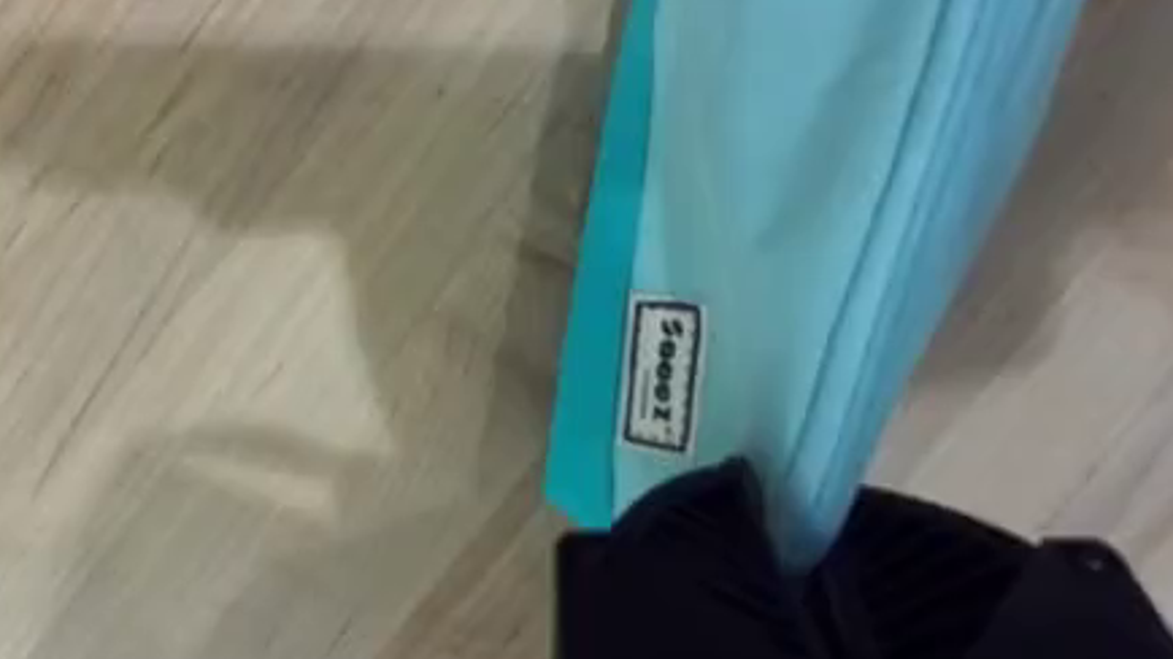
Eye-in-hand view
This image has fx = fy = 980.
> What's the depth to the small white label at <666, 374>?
about 19.9 centimetres
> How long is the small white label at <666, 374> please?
about 3.0 centimetres
